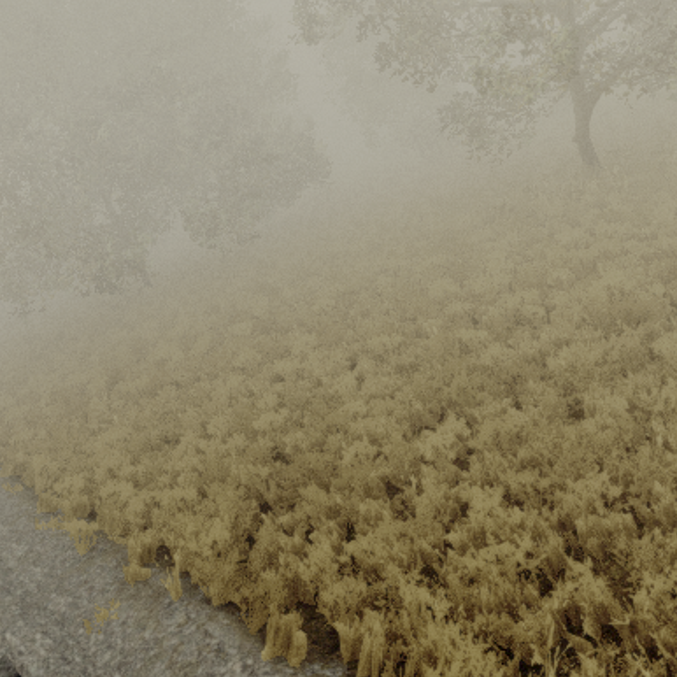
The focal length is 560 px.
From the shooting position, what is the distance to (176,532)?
7.40 metres

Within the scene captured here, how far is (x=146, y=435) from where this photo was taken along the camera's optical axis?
34.2 feet

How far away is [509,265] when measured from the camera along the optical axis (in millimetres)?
12384

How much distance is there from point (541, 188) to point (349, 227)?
351 inches

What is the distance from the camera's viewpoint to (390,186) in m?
32.2

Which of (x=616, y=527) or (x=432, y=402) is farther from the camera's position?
(x=432, y=402)

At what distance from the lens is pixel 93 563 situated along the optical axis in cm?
717

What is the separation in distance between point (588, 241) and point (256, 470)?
872 centimetres

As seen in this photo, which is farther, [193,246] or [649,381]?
[193,246]

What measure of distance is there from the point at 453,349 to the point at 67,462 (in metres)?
7.70

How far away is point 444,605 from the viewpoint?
5.23 meters

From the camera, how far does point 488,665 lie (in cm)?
427

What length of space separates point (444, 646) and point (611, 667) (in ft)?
3.58

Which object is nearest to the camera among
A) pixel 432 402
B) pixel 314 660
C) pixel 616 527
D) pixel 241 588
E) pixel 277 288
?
pixel 314 660

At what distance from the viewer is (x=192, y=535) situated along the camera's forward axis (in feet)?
23.4

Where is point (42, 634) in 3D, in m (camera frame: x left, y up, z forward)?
(3.20, -3.14, 6.07)

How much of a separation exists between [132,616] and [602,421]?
18.4 ft

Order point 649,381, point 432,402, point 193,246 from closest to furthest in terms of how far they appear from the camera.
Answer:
point 649,381 < point 432,402 < point 193,246

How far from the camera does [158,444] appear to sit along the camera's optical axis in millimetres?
10653

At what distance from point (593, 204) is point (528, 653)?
12525 mm

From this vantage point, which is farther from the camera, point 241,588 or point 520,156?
point 520,156
